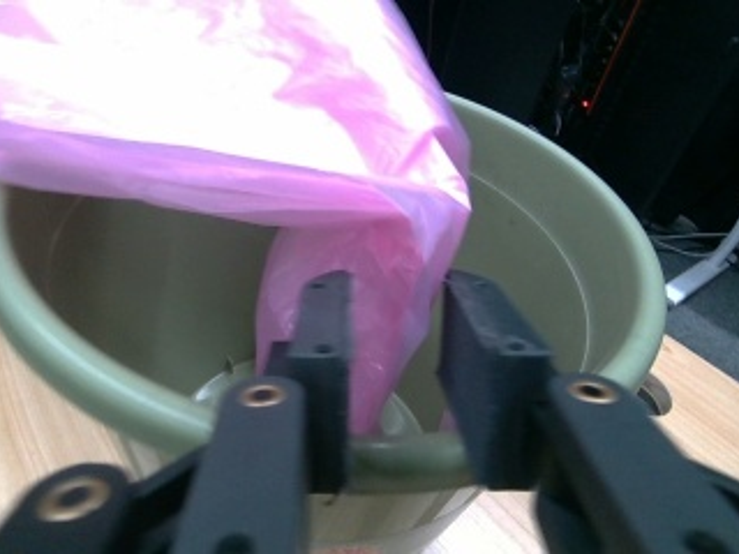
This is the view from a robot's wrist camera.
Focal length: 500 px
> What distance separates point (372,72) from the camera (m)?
Its depth is about 0.137m.
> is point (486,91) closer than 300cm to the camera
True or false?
true
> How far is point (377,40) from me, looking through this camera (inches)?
Somewhere near 5.8in.
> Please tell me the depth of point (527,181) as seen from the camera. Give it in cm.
Depth: 22.7cm.
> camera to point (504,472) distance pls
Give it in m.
Somewhere near 0.077m.
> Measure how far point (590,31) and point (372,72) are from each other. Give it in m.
Looks like 2.004m.
